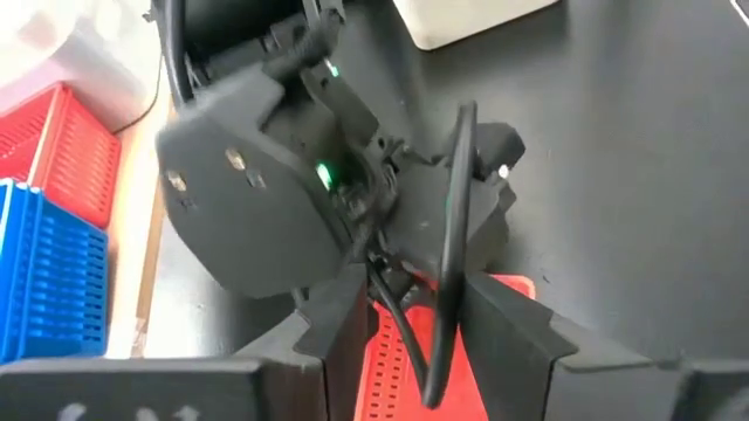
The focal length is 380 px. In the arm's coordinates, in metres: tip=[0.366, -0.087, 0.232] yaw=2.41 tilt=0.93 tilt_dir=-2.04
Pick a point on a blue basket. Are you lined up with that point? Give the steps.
Blue basket: at (53, 246)
Going straight down, the gripper lands at: (486, 379)
Offset right in the picture ~ -0.246 m
Offset up in the picture ~ 0.066 m
Picture right, in the arm's axes = (cos(yaw), sin(yaw)) = (cos(2.41), sin(2.41)) = (-0.744, 0.668)
Picture up, in the arm's axes = (-sin(yaw), cos(yaw)) = (-0.668, -0.744)
Move = offset right * picture right + offset up * picture up = -0.246 * (-0.744, 0.668) + 0.066 * (-0.668, -0.744) = (0.139, -0.213) m
Goal = tip + move = (0.366, -0.087) + (0.139, -0.213) = (0.505, -0.300) m
Distance to move = sqrt(0.139**2 + (-0.213)**2) = 0.254 m
Lined up (within 0.02 m)? 0.254 >= 0.02, so no
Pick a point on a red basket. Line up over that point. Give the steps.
Red basket: at (59, 146)
Going straight down, the gripper lands at: (486, 379)
Offset right in the picture ~ -0.264 m
Offset up in the picture ~ 0.142 m
Picture right, in the arm's axes = (cos(yaw), sin(yaw)) = (cos(2.41), sin(2.41)) = (-0.744, 0.668)
Picture up, in the arm's axes = (-sin(yaw), cos(yaw)) = (-0.668, -0.744)
Move = offset right * picture right + offset up * picture up = -0.264 * (-0.744, 0.668) + 0.142 * (-0.668, -0.744) = (0.102, -0.282) m
Goal = tip + move = (0.366, -0.087) + (0.102, -0.282) = (0.468, -0.369) m
Distance to move = sqrt(0.102**2 + (-0.282)**2) = 0.300 m
Lined up before the move (within 0.02 m)? 0.300 >= 0.02, so no
